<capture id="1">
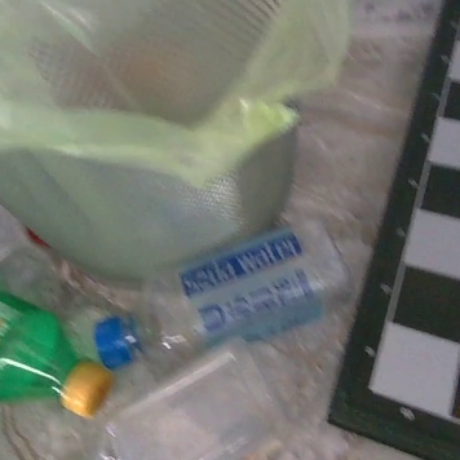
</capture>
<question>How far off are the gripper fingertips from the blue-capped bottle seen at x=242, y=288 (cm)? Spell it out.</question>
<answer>twenty-one centimetres</answer>
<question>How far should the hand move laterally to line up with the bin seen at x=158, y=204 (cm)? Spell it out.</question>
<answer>left three centimetres</answer>
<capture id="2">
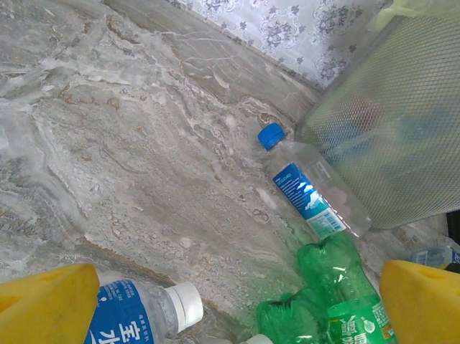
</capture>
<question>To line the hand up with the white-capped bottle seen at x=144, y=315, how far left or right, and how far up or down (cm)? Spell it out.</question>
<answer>left five centimetres and down eight centimetres</answer>
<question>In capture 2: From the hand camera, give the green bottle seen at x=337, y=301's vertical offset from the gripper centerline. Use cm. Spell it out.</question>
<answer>down fifteen centimetres</answer>
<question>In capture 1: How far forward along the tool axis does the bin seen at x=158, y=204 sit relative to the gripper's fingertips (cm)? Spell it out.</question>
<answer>seventeen centimetres</answer>
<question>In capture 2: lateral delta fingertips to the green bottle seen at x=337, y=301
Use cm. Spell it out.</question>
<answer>right nine centimetres</answer>
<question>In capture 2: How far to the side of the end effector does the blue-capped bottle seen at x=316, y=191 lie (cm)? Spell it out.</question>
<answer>right nine centimetres</answer>
